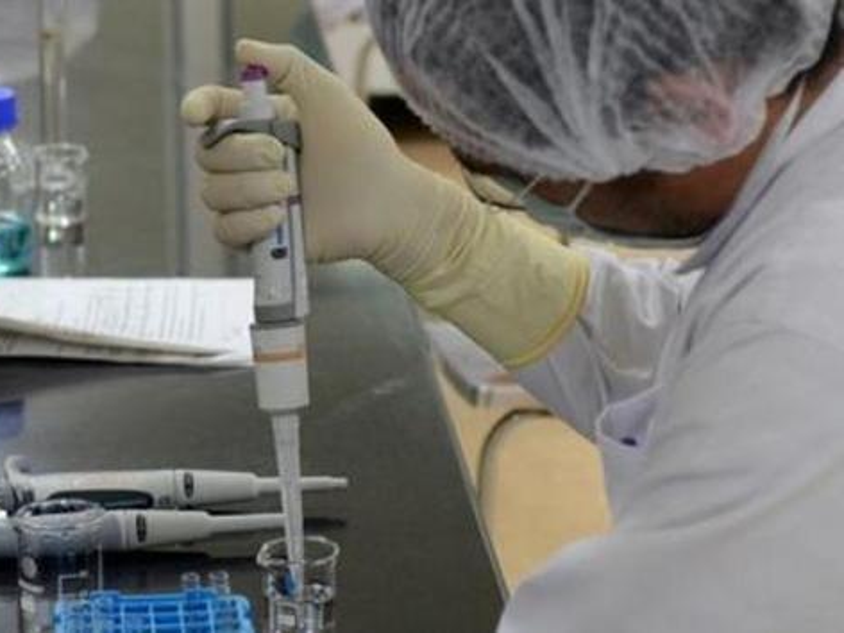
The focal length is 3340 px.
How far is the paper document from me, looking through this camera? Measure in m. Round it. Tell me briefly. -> Roughly 2.3 m from the viewpoint.
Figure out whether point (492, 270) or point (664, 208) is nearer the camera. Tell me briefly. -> Point (664, 208) sits closer.
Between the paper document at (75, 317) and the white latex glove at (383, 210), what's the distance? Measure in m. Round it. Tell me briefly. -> Roughly 0.3 m in a straight line.
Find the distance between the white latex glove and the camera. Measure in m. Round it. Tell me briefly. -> The camera is 2.1 m from the white latex glove.
